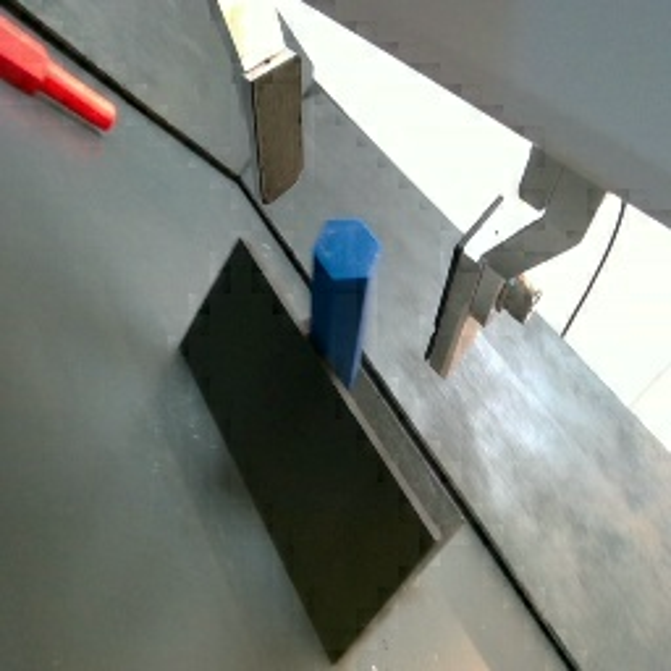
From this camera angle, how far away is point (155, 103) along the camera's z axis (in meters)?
0.400

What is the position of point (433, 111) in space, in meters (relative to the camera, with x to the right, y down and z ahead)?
(0.257, -0.411, 0.986)

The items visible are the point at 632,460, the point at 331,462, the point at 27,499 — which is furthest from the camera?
the point at 632,460

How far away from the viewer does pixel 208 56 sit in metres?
0.452

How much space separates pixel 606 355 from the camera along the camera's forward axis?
97.2cm

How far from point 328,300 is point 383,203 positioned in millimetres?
397

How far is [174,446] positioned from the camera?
145 mm

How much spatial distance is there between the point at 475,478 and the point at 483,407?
56 millimetres

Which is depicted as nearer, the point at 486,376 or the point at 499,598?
the point at 499,598

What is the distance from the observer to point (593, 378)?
40.9cm

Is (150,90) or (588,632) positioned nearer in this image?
(588,632)

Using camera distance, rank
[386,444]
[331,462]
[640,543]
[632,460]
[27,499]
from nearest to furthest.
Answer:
1. [27,499]
2. [331,462]
3. [386,444]
4. [640,543]
5. [632,460]

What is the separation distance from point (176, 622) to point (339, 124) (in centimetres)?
56.0

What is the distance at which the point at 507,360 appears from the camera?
40.9 cm

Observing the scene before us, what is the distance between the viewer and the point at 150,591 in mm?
105

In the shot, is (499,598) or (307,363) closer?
(307,363)

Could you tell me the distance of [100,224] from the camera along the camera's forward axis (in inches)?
8.12

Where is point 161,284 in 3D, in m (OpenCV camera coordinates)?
(-0.086, -0.021, 0.211)

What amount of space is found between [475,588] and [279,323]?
196mm

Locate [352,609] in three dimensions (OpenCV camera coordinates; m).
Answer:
(0.008, 0.067, 0.134)

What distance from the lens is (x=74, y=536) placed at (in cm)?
10.0

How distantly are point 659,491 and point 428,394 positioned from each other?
20.6 centimetres

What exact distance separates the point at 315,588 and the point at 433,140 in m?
0.992
